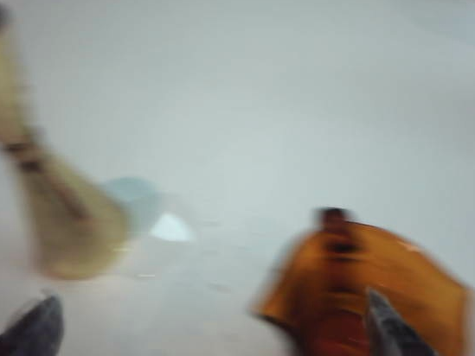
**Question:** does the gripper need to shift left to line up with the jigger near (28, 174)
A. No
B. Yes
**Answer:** B

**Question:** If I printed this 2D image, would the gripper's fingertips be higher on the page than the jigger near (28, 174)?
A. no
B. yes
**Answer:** A

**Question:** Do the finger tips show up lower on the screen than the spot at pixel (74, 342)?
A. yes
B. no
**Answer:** B

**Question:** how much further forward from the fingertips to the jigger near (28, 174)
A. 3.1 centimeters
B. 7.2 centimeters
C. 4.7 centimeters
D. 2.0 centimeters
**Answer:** B

